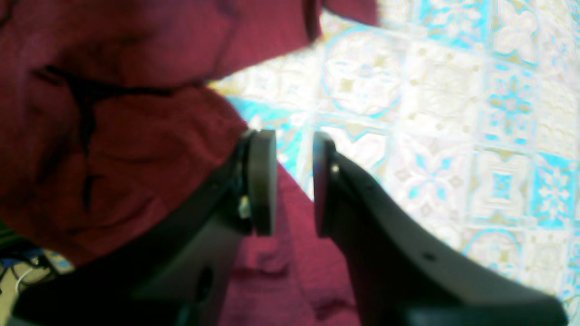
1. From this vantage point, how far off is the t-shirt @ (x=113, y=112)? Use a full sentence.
The distance between the lens and the t-shirt @ (x=113, y=112) is 178 mm.
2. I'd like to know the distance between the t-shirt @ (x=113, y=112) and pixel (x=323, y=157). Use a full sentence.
The t-shirt @ (x=113, y=112) and pixel (x=323, y=157) are 166 mm apart.
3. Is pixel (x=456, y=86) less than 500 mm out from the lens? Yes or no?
Yes.
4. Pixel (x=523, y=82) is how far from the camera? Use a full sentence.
The camera is separated from pixel (x=523, y=82) by 273 mm.
